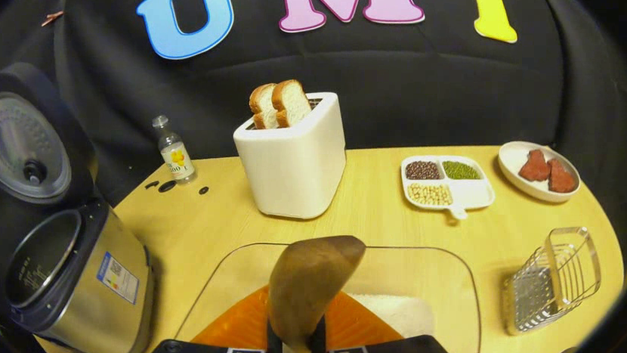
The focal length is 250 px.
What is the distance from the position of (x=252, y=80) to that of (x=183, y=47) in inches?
9.49

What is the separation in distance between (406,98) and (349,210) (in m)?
0.384

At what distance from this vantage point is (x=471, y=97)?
0.524 m

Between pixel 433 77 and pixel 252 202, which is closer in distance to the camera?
pixel 252 202

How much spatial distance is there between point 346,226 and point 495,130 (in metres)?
0.600

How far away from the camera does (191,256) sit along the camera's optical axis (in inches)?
12.39

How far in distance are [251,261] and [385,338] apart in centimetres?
25.6

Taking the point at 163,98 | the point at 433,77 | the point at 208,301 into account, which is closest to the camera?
the point at 208,301

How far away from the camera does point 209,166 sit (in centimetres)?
59.9

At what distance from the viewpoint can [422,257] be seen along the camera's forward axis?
0.263 metres

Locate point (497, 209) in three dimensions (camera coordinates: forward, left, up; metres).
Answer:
(0.297, -0.292, -0.058)

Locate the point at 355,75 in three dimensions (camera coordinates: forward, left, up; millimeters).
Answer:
(538, -106, 279)

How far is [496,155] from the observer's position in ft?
1.407

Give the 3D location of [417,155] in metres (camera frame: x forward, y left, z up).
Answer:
(0.488, -0.225, 0.051)

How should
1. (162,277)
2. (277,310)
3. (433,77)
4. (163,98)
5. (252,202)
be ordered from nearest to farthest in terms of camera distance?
(277,310), (162,277), (252,202), (433,77), (163,98)

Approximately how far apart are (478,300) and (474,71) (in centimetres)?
60.9

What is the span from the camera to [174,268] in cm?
29.2

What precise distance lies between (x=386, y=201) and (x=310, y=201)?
12.5cm

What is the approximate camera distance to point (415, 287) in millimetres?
226

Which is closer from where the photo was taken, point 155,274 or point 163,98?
point 155,274

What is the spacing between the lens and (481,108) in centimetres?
53.6

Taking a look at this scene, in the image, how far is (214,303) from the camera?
0.236 meters

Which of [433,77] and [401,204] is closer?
[401,204]
